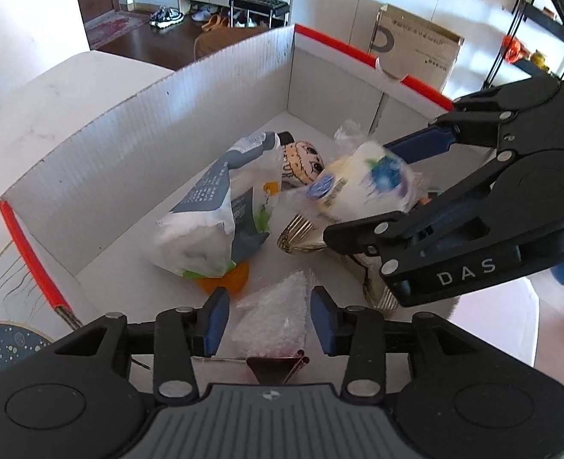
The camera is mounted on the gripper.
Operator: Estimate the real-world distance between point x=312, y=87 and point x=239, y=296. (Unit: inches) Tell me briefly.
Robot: About 7.8 inches.
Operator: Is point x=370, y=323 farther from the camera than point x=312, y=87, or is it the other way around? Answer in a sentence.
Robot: Point x=312, y=87 is the more distant one.
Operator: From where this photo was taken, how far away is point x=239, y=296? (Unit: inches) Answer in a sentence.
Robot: The camera is 8.3 inches from point x=239, y=296.
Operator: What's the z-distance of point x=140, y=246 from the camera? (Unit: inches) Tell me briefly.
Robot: Around 8.7 inches.
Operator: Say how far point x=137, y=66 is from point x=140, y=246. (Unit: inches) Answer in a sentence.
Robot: It comes to 10.9 inches.
